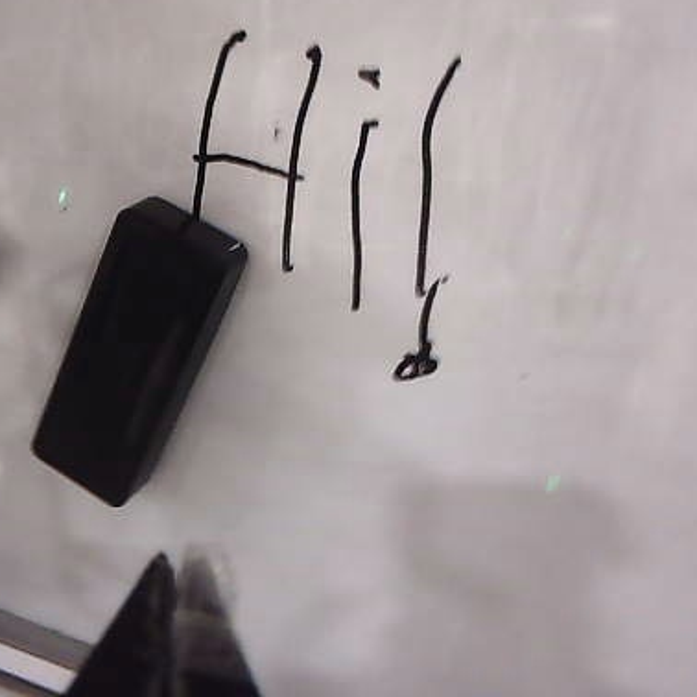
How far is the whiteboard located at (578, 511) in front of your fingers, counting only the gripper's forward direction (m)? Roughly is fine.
0.15 m

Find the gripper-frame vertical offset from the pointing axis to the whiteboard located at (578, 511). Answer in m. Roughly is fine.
0.16 m down

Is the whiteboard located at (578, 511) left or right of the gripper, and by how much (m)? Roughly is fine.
0.13 m right

